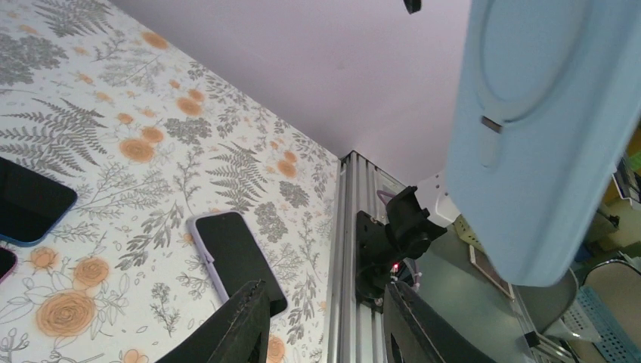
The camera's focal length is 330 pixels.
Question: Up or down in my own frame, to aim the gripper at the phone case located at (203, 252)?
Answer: down

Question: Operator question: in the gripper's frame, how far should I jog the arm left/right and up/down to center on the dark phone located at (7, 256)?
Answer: 26.3 cm left, 9.9 cm down

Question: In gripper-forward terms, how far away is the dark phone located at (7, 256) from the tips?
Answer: about 14.1 cm

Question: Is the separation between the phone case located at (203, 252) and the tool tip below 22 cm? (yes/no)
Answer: no

